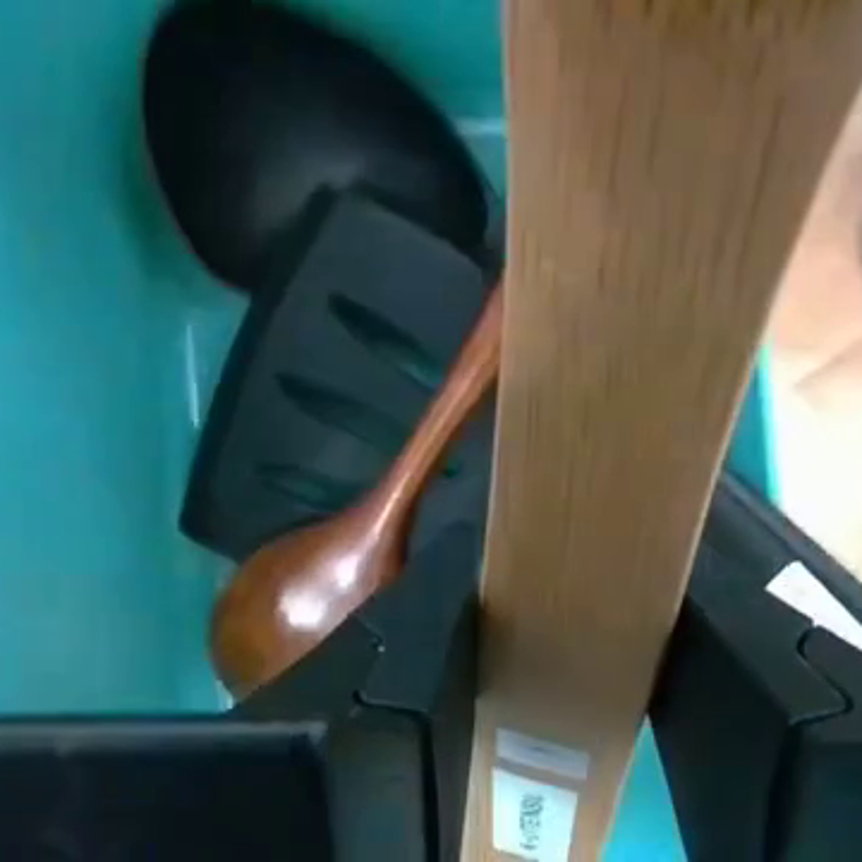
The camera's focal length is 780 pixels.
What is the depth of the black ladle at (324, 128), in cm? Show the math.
True span ~ 8.2 cm
Endpoints: (152, 155), (439, 110)
Span in pixels = sqrt((439 - 152)**2 + (155 - 110)**2) = 291 px
Depth = focal length * true span / span in pixels = 780 * 8.2 / 291 = 22.0 cm
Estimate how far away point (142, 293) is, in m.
0.220
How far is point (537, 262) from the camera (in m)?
0.062
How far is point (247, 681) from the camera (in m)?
0.221
